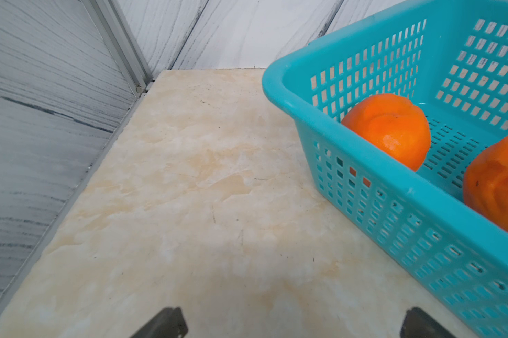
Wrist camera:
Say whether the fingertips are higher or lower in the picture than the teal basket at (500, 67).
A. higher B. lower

B.

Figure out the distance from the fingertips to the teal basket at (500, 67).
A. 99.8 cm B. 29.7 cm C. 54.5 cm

B.

